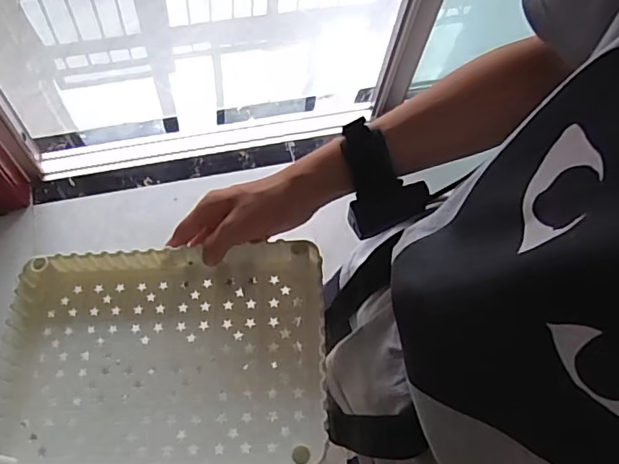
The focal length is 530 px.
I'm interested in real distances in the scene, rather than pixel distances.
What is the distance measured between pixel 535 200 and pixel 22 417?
437 mm

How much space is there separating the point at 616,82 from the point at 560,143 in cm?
4.1

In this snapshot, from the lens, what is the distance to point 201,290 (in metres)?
0.50

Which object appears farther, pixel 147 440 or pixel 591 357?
pixel 147 440

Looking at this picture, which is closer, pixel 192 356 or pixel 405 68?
pixel 192 356

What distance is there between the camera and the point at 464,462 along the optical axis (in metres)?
0.35

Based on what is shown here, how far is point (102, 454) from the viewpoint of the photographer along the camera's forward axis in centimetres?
42.6

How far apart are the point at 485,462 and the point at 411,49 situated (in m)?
1.44

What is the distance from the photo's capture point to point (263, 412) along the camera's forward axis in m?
0.43

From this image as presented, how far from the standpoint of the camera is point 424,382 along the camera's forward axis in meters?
0.36

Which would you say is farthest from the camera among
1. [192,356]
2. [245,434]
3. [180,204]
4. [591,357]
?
[180,204]

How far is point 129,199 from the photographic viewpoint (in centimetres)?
157.9

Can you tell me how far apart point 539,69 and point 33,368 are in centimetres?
50.1

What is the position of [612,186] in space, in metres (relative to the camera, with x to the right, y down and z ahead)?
(0.141, -0.021, 0.259)

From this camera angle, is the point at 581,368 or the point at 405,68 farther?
the point at 405,68

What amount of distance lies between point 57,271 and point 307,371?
0.27 meters

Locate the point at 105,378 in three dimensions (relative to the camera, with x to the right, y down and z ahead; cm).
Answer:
(-18.3, 13.1, 46.6)

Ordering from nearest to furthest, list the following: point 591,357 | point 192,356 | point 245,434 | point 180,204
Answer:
point 591,357, point 245,434, point 192,356, point 180,204

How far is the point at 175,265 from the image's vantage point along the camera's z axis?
1.694 feet

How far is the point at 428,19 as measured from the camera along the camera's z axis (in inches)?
60.05

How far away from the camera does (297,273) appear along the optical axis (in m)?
0.51

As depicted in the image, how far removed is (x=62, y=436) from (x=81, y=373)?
0.06m

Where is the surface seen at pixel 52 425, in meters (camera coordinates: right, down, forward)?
(-0.219, 0.165, 0.440)
